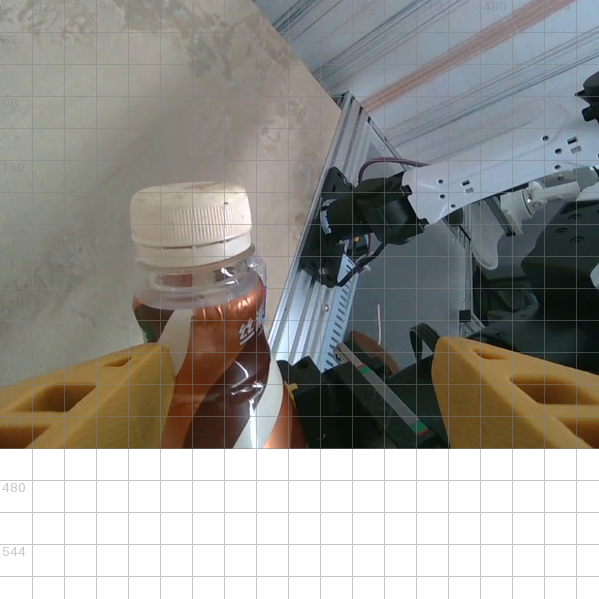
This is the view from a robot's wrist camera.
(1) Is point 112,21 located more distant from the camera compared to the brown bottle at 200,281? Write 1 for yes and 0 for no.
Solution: 1
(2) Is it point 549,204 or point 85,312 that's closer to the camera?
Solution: point 85,312
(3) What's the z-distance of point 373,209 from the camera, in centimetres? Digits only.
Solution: 46.4
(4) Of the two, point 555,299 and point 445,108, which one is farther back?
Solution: point 445,108
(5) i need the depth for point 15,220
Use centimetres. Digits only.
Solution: 28.1
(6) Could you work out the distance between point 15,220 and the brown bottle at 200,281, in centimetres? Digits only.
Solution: 27.2
